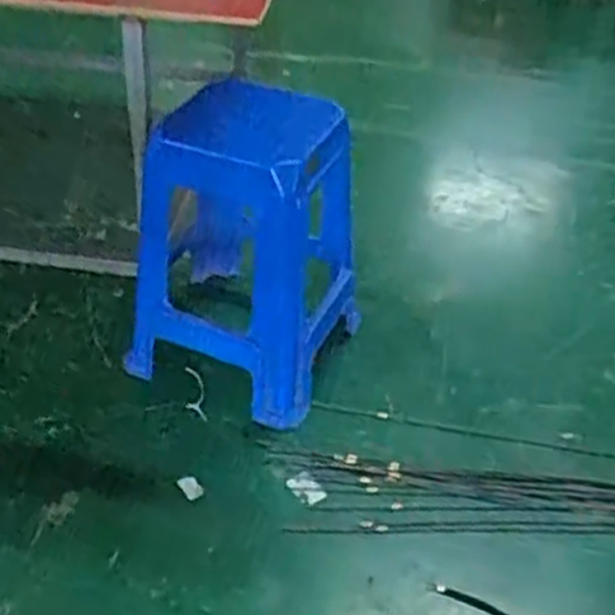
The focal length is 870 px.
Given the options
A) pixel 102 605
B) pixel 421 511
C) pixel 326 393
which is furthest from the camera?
pixel 326 393

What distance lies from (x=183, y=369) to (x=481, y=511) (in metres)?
0.600

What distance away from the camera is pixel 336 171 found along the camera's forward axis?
150.1 cm

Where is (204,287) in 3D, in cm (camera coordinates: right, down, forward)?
(-22.7, -4.5, 190.4)

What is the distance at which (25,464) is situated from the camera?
1588mm

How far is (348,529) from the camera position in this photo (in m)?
1.490

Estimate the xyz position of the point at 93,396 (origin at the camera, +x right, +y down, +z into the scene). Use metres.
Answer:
(-0.420, 0.174, 1.686)

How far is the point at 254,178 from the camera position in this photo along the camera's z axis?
1.444 m

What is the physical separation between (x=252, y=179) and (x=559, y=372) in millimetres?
757

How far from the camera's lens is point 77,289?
180.8cm

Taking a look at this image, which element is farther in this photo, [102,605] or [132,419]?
[132,419]

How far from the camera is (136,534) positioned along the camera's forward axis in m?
1.451

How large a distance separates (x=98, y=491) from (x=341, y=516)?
424 millimetres

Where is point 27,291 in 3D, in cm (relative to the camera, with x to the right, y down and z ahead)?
(-59.6, -3.5, 180.9)

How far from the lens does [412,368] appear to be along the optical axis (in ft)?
5.742

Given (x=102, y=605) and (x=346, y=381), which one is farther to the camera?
(x=346, y=381)

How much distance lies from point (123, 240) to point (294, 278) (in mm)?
644

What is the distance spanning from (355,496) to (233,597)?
0.289 m

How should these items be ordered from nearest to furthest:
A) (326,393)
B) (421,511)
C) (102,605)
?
(102,605) → (421,511) → (326,393)

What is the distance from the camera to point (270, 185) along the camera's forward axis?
1450 millimetres

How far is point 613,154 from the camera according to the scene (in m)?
2.390

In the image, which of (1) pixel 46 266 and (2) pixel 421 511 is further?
(1) pixel 46 266

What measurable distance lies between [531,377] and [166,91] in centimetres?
137.8
